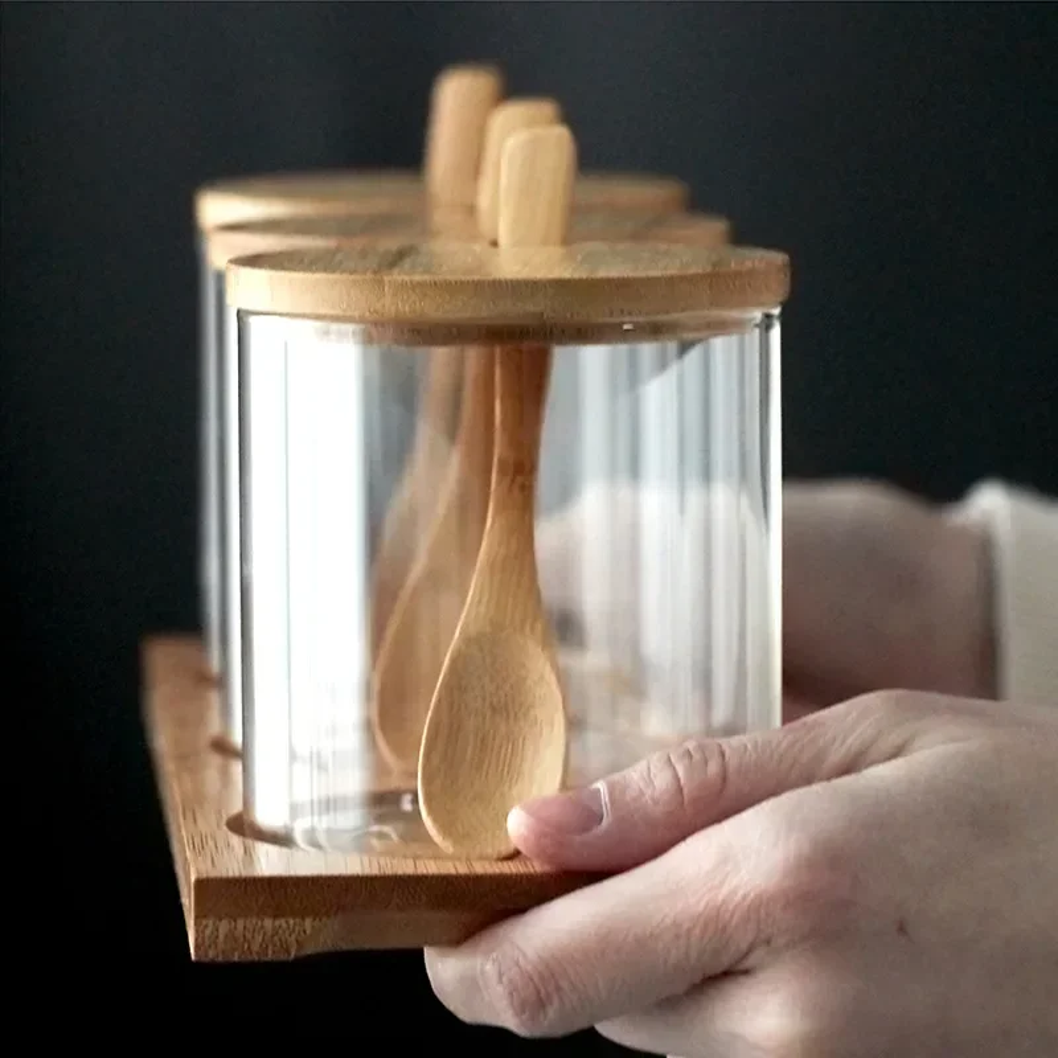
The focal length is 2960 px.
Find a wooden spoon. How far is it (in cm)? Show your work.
Location: (503, 602)
Opposite edges: (482, 856), (545, 131)
Size in pixels = sqrt((545 - 482)^2 + (856 - 131)^2) = 728 px
Real size ≈ 11.7 cm
Depth = focal length * real size / size in pixels = 2960 * 11.7 / 728 = 47.6 cm
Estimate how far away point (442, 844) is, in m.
0.468
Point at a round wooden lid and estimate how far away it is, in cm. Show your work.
Location: (508, 284)
Opposite edges: (230, 284), (786, 284)
Size in pixels = 786 - 230 = 556 px
Real size ≈ 8.6 cm
Depth = focal length * real size / size in pixels = 2960 * 8.6 / 556 = 45.8 cm
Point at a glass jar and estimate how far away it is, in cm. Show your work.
Location: (411, 554)
Opposite edges: (247, 702), (787, 279)
Size in pixels = sqrt((787 - 247)^2 + (702 - 279)^2) = 686 px
Real size ≈ 11.5 cm
Depth = focal length * real size / size in pixels = 2960 * 11.5 / 686 = 49.6 cm
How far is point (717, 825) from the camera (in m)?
0.452
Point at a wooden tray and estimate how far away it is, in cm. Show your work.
Location: (292, 878)
Opposite edges: (154, 763), (455, 942)
Size in pixels = sqrt((455 - 154)^2 + (942 - 763)^2) = 350 px
Real size ≈ 5.4 cm
Depth = focal length * real size / size in pixels = 2960 * 5.4 / 350 = 45.7 cm
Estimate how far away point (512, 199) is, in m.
0.496
